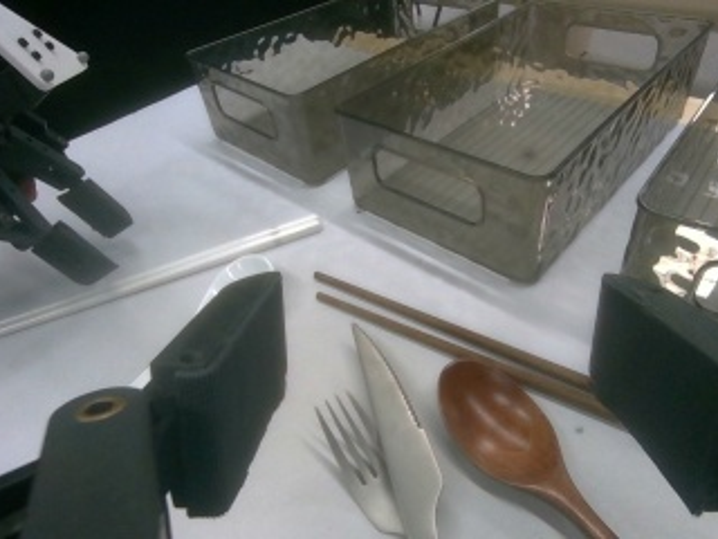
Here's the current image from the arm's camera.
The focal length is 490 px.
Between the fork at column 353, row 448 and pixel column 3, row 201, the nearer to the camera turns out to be the fork at column 353, row 448.
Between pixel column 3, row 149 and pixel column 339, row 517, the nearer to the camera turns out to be pixel column 339, row 517.
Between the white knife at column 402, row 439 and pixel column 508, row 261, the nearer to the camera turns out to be the white knife at column 402, row 439.
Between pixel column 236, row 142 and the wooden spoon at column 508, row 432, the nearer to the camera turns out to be the wooden spoon at column 508, row 432.
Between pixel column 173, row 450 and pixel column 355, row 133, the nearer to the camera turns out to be pixel column 173, row 450.
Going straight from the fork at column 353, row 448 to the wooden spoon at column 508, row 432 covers 72 millimetres.
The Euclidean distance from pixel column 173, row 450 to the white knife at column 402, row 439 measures 159 millimetres.
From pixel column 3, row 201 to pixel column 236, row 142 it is 204 millimetres.
